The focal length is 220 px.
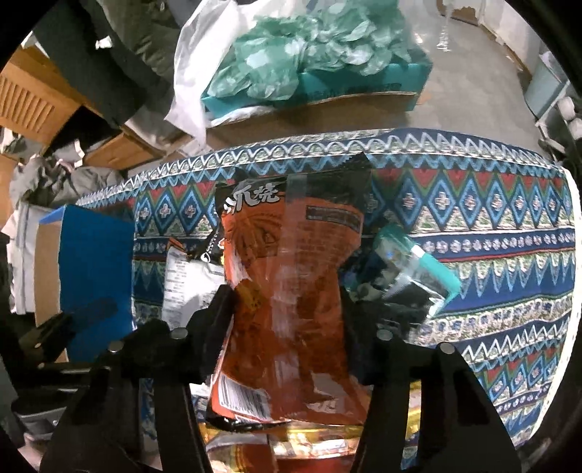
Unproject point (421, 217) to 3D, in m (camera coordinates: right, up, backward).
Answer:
(0.124, 0.017, -0.172)

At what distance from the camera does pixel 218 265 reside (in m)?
0.18

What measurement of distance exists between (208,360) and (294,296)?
0.05m

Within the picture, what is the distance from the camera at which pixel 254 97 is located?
246 millimetres

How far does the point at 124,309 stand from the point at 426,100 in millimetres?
940

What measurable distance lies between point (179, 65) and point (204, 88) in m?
0.07

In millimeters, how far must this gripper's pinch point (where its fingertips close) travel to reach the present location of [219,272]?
72

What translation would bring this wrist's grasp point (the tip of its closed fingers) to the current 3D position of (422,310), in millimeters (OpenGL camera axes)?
(108, -21, -13)

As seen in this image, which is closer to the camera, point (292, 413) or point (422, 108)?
point (292, 413)

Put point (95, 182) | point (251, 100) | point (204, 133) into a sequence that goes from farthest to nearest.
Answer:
point (95, 182), point (204, 133), point (251, 100)

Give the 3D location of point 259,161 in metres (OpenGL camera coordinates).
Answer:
(-0.021, 0.071, -0.207)

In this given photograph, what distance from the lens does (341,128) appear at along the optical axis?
1.153ft

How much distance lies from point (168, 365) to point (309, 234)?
0.273 feet

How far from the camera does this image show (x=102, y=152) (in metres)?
0.64

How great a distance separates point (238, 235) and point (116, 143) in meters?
0.83

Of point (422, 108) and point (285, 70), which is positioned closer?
point (285, 70)

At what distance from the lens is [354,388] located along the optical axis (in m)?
0.08

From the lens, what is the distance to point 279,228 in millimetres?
110

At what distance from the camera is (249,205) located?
119mm

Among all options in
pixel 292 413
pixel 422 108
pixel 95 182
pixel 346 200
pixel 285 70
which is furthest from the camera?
pixel 95 182

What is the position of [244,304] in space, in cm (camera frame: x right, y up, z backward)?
(-1.8, -3.3, -10.4)

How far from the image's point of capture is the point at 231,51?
9.29 inches

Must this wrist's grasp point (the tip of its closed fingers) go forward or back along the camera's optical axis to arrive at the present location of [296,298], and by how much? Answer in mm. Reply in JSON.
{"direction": "back", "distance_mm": 31}

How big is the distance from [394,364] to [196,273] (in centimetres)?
16.3

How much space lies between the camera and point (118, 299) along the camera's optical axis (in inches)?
8.92

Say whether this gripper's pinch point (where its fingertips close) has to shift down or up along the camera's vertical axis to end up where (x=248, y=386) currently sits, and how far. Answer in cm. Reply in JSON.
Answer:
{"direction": "down", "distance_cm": 3.3}

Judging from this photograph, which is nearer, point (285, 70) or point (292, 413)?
point (292, 413)
